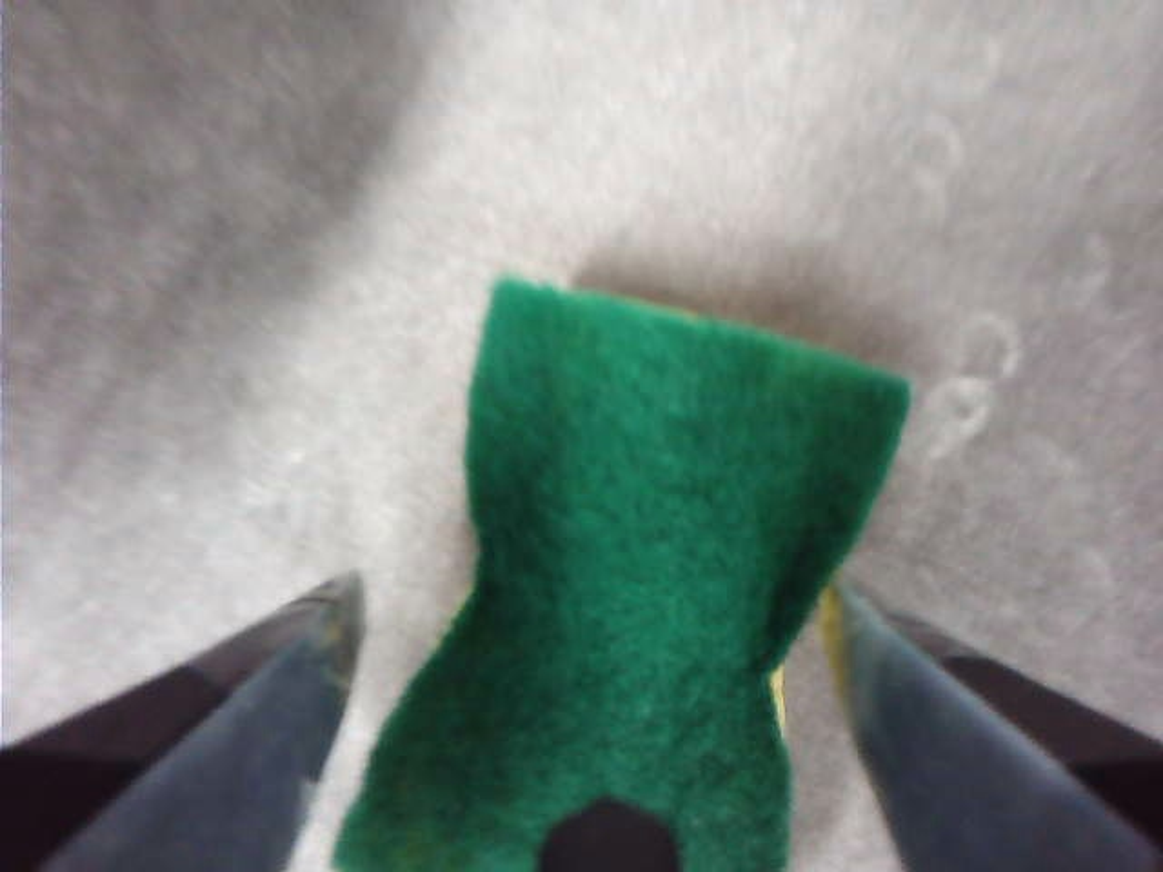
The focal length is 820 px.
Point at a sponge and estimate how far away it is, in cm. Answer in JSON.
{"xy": [676, 471], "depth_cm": 11.9}
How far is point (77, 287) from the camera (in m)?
0.17
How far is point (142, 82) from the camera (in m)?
0.17
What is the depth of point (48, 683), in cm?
16.5
